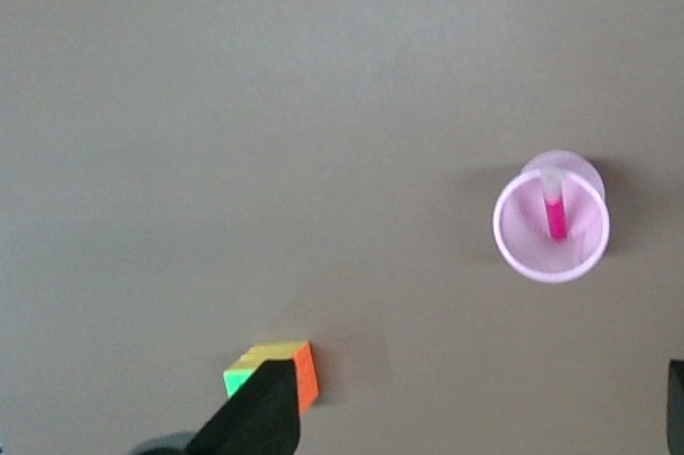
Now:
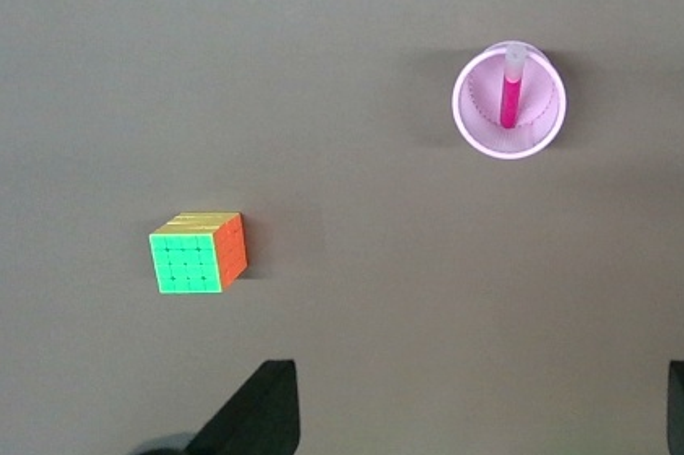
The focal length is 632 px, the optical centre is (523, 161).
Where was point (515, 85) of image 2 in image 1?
[556, 207]
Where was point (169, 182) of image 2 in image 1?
[242, 316]
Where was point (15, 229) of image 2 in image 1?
[112, 369]
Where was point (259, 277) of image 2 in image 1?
[331, 403]
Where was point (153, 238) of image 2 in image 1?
[227, 375]
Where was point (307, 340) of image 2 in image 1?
out of view
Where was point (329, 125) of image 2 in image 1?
[384, 251]
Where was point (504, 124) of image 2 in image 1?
[555, 237]
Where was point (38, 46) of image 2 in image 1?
[123, 200]
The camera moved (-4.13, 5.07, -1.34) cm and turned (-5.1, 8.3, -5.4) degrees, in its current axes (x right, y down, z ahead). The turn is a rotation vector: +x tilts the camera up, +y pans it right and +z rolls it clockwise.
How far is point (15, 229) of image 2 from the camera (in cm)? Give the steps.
In image 1: (112, 369)
Lens distortion: small
With the camera's turn undone = (112, 369) rotated by (5.1, -8.3, 5.4) degrees = (-38, 281)
Shift in x = -38 − 15 = -53 px
Pixels from centre = -38 − 523 = -561 px
Depth = (focal length × move right − pixels from centre × move ahead) ÷ shift = (632 × (-4.13) − (-561) × (-1.34)) ÷ (-53) = (-2610.16 − 751.74) ÷ (-53) = -3361.9 ÷ (-53) = 63.4 cm
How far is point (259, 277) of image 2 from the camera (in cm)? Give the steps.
In image 1: (331, 403)
Lens distortion: small
With the camera's turn undone = (331, 403) rotated by (5.1, -8.3, 5.4) degrees = (213, 329)
Shift in y = 329 − 277 = 52 px
Pixels from centre = 329 − 161 = 168 px
Depth = (focal length × move down − pixels from centre × move ahead) ÷ shift = (632 × 5.07 − 168 × (-1.34)) ÷ 52 = (3204.24 − (-225.12)) ÷ 52 = 3429.36 ÷ 52 = 65.9 cm
